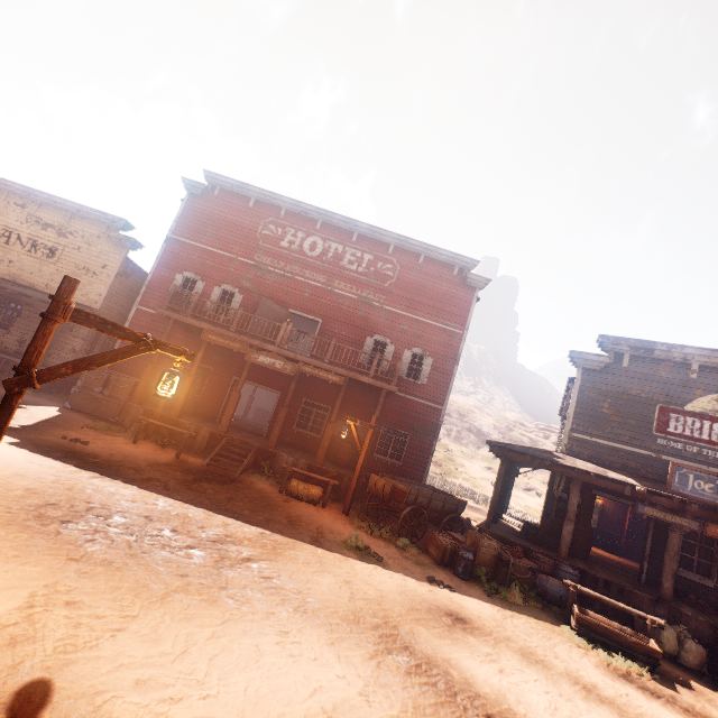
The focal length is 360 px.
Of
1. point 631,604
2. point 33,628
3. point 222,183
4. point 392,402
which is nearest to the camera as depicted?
point 33,628

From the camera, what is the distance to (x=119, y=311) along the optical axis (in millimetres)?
18812

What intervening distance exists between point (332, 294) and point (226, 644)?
51.2ft

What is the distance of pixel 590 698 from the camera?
5.62 m

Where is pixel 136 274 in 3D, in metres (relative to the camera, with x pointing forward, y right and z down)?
(19.16, -11.88, -4.52)

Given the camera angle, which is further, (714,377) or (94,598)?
(714,377)

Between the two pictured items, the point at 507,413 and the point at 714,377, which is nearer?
the point at 714,377

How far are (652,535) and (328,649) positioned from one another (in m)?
12.0

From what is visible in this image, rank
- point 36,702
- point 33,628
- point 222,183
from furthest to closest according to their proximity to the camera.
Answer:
point 222,183
point 33,628
point 36,702

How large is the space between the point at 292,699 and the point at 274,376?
14.4 metres

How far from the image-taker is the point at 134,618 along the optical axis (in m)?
4.06

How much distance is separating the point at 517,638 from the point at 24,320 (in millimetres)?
22688

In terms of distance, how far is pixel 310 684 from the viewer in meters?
3.97

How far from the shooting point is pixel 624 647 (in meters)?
7.47

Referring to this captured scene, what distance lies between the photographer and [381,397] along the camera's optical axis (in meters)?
14.8

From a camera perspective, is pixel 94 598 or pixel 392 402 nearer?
pixel 94 598

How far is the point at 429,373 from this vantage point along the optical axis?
17.9 metres

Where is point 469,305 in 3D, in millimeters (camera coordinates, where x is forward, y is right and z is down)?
(18609, 5728, -2762)

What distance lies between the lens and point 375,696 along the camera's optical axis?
4.10 m

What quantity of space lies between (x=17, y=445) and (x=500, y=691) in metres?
10.7

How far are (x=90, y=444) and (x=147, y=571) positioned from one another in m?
6.96

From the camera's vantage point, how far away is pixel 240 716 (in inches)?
130

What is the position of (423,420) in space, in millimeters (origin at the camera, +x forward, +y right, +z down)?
(17469, 3139, 2975)
